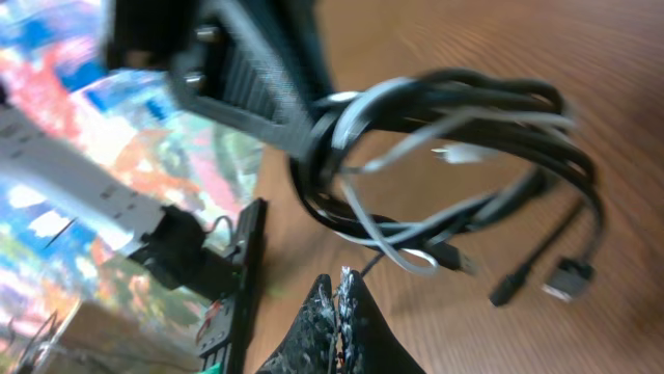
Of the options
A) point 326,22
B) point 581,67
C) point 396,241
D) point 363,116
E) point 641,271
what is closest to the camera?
point 363,116

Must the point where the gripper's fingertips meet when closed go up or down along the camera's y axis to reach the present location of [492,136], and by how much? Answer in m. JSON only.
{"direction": "up", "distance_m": 0.050}

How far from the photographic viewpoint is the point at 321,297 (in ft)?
0.28

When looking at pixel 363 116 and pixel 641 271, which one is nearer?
pixel 363 116

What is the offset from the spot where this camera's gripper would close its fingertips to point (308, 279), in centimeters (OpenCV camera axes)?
(-2.5, 8.2, 32.1)

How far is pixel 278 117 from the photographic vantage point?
4.86 inches

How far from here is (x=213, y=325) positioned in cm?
44.8

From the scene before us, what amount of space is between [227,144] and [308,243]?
0.65m

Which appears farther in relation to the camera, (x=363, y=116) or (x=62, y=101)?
(x=62, y=101)

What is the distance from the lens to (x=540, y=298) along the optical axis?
0.23m

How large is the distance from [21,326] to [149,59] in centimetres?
181.6

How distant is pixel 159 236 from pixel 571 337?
41.8cm

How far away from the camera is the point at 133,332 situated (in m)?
1.47

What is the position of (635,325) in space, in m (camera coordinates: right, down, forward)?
(0.169, 0.077, 0.184)

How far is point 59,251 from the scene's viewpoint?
1235mm

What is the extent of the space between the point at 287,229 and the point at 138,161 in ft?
2.36

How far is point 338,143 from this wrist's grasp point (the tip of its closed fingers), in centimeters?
5.1

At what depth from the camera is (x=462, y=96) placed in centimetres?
9.5

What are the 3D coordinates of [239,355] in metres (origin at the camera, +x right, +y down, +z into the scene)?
(-0.108, 0.205, 0.403)

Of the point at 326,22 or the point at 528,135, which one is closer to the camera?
the point at 528,135

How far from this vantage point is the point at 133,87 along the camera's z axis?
899 millimetres

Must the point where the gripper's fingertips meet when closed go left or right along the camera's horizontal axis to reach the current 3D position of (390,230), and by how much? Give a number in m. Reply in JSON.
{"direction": "right", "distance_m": 0.030}

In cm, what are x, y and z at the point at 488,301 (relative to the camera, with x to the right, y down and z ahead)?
(11.8, 8.6, 24.8)

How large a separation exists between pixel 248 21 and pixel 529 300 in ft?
0.79

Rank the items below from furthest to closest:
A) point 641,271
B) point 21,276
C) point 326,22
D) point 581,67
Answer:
point 21,276 > point 326,22 > point 581,67 > point 641,271

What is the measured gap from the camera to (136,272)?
1.32 m
